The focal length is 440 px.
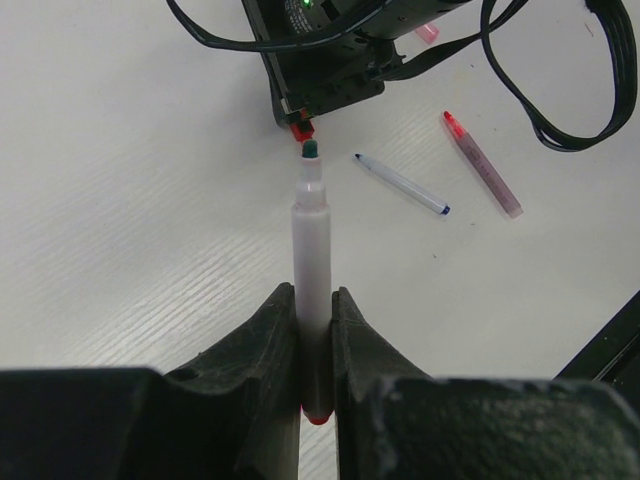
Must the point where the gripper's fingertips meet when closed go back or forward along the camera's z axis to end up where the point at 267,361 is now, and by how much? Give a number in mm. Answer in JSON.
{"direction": "back", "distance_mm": 67}

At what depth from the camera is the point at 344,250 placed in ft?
1.076

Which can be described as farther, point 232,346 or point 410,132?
point 410,132

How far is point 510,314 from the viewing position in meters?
0.341

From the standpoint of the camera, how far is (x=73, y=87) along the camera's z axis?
31.8 cm

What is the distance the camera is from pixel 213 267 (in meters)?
0.309

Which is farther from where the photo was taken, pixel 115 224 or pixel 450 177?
pixel 450 177

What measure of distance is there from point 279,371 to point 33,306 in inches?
10.49

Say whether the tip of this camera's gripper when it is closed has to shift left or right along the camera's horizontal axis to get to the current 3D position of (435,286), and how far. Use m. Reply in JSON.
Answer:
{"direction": "right", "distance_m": 0.091}

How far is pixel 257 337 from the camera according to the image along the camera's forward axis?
0.315ft

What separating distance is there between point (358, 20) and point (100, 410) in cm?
17.6

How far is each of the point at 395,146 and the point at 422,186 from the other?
0.129 feet

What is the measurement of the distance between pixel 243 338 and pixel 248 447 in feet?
0.116

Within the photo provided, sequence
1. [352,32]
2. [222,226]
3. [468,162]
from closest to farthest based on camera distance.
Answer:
[352,32] < [222,226] < [468,162]

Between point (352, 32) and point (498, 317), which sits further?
point (498, 317)

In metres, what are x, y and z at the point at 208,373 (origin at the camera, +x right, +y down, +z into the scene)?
(-0.019, 0.023, 0.075)

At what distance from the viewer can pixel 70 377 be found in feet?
0.114

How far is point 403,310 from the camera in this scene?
327mm

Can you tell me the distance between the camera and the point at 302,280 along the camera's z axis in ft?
0.344

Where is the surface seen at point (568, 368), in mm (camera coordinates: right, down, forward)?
(201, 104, 341)

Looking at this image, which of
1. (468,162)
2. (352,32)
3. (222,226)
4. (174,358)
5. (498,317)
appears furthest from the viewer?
(468,162)

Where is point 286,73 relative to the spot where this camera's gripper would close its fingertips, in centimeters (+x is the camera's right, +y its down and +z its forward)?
(-1.7, -10.8, 8.6)

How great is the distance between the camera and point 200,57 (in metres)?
0.339

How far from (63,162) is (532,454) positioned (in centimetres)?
34.5

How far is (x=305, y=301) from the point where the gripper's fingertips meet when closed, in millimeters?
42

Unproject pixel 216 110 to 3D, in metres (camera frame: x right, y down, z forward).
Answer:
(-0.079, -0.098, 0.333)

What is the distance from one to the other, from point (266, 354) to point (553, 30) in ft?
1.480
